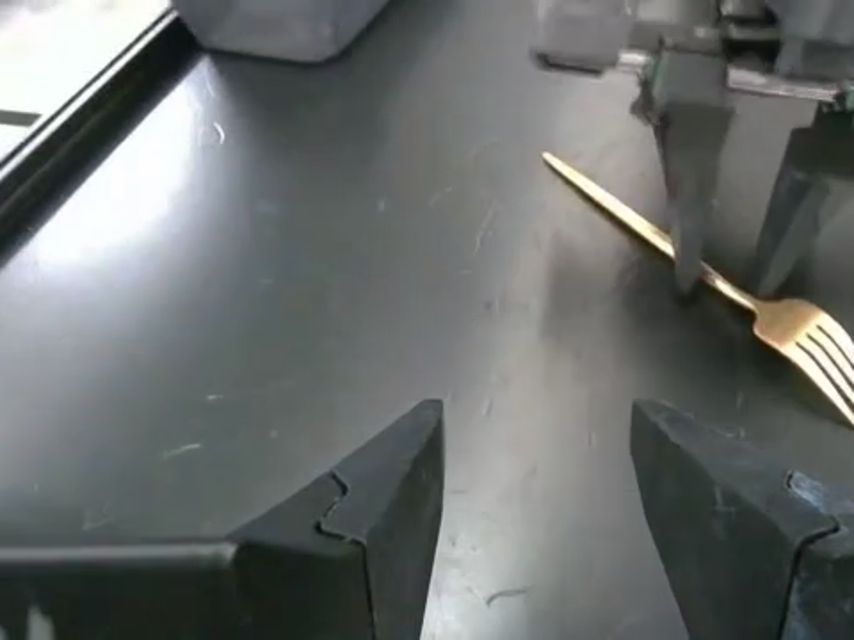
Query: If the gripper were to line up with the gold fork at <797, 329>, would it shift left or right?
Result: Right
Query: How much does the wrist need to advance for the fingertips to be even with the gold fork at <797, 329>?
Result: 10.0 cm
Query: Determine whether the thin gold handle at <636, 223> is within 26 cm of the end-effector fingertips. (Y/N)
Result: Y
